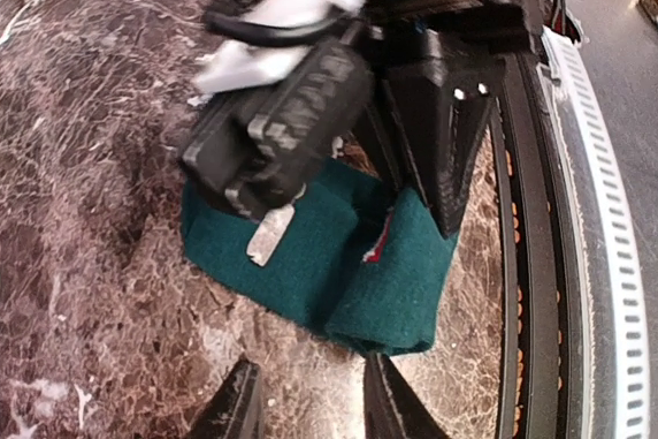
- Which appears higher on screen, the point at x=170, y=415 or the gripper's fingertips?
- In the photo, the gripper's fingertips appear higher than the point at x=170, y=415.
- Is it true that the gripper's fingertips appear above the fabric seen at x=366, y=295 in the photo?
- No.
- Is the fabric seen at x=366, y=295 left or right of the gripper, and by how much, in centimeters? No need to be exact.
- The lateral move that lines the hand up with the fabric seen at x=366, y=295 is 2 centimeters right.
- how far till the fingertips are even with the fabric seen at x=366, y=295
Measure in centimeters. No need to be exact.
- The fingertips would come level with the fabric seen at x=366, y=295 after a forward move of 4 centimeters.
